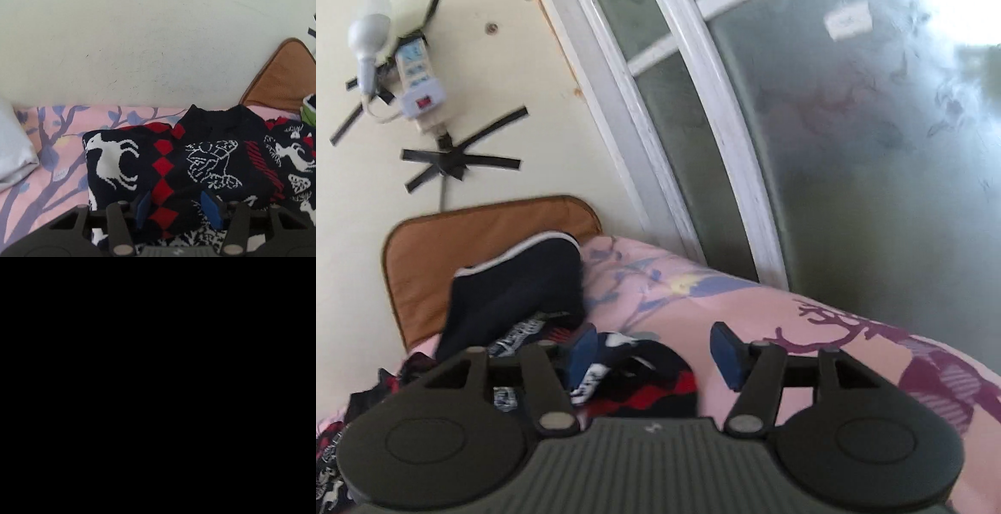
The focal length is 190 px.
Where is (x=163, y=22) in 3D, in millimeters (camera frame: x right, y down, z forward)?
(5, -171, 268)

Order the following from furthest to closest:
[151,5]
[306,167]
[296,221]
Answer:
[151,5] → [306,167] → [296,221]

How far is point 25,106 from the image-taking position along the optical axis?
0.288m

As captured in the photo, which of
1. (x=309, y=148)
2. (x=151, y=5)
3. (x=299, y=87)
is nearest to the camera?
(x=309, y=148)

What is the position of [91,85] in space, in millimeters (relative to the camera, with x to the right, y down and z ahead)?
(-113, -75, 301)

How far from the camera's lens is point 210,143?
219mm

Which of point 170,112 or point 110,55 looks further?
point 170,112

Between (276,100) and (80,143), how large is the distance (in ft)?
1.342

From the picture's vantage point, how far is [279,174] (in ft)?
0.576

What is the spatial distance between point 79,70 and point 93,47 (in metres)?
0.045

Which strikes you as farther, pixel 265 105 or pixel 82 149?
pixel 265 105

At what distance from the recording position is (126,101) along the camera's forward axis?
0.329m

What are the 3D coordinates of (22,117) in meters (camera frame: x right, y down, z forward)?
(-0.248, -0.028, 0.277)

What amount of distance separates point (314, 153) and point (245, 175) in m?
0.137

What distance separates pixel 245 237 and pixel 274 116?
361 mm

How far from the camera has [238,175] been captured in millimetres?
175

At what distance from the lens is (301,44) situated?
0.303 metres

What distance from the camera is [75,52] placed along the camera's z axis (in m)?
0.266

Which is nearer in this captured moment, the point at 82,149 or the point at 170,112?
the point at 82,149

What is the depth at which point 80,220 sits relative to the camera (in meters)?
0.075

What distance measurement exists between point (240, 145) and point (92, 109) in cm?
23.6

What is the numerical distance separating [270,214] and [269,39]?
0.367m

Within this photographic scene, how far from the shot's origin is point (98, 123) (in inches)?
10.88
